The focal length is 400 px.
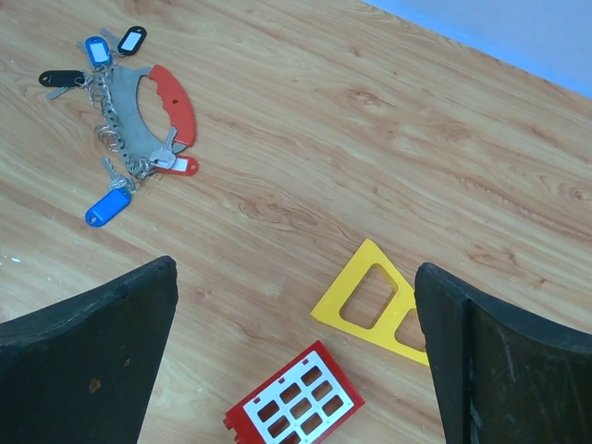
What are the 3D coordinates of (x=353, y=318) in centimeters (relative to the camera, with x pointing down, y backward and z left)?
(9.3, -38.0, -5.6)

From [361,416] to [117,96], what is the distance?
42.0cm

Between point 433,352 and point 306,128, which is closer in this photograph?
point 433,352

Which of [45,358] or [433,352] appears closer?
[45,358]

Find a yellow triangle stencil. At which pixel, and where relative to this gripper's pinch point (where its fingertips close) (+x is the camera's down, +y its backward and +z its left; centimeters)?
(372, 252), offset (1.3, -24.0, -7.6)

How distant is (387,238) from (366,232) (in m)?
0.022

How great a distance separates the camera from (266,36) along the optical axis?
503 mm

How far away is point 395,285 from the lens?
38.5 centimetres

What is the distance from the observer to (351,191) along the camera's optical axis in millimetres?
430

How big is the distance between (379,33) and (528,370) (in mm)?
532

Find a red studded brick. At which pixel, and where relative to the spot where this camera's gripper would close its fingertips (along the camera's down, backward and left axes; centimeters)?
(296,407), offset (13.4, -17.3, -0.1)

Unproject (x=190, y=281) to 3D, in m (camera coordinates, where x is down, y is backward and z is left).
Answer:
(0.057, -0.385, 0.101)

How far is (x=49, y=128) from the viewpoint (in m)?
0.436

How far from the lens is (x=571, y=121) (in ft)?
1.593

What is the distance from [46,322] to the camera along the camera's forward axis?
93mm

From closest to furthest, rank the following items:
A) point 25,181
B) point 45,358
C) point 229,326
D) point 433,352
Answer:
point 45,358 < point 433,352 < point 229,326 < point 25,181

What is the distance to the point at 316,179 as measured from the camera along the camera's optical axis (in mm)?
433

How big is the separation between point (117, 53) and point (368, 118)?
310mm

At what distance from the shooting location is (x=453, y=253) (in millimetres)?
412
